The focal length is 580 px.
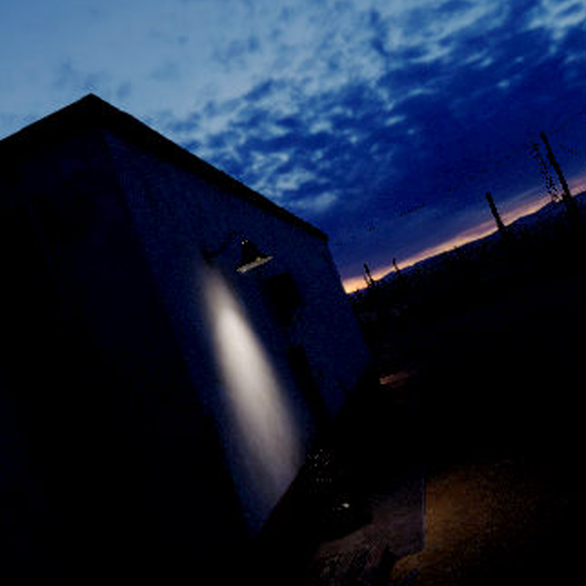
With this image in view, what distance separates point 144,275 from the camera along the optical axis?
529 centimetres

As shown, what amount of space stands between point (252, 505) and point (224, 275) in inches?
115

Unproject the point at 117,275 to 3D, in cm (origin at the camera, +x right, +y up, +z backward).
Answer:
(-162, 16, -535)

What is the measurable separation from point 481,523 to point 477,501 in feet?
2.09

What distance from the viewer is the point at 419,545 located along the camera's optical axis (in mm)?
5702

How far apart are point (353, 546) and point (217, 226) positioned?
14.0ft

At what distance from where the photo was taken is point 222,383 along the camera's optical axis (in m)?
5.88

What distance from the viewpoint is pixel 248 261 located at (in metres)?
6.55

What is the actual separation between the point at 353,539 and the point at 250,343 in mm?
2570

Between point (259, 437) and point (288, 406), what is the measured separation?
1506mm

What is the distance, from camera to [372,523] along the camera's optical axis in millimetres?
6755

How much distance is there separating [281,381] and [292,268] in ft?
13.3

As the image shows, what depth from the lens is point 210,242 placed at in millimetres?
7208

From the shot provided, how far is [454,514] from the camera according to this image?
6.19 metres

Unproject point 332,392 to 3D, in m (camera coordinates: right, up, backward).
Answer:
(0.72, -1.84, -10.76)

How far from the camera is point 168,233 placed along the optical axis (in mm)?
6000

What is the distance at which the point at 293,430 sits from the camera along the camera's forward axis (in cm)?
758

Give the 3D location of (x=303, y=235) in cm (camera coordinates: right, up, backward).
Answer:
(24, 142, -1448)
